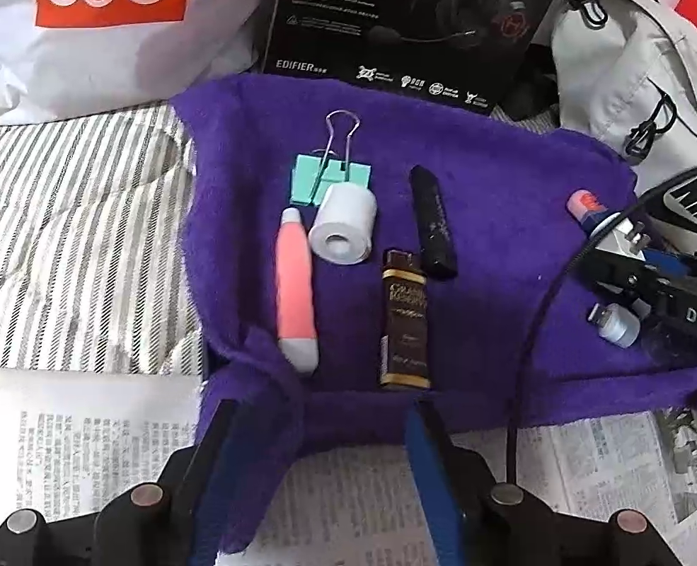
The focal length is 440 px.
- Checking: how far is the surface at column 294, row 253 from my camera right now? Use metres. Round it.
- 0.20 metres
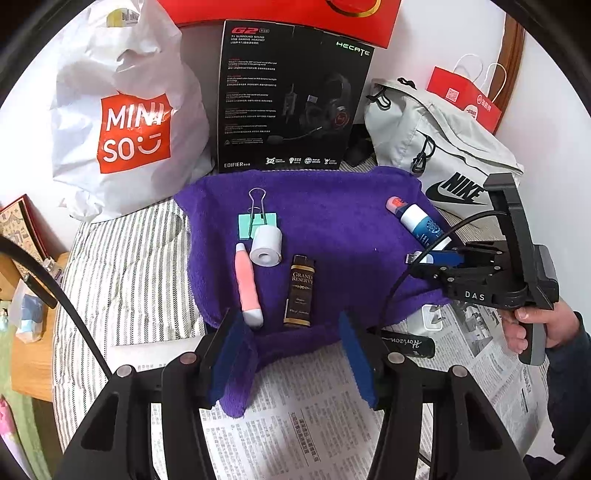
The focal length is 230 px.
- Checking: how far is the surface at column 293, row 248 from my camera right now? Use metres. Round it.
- 0.24 metres
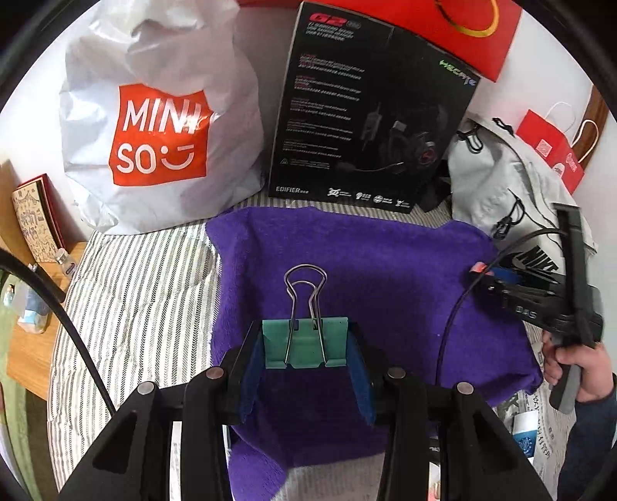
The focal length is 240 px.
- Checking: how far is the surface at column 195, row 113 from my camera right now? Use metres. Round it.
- 0.12 metres
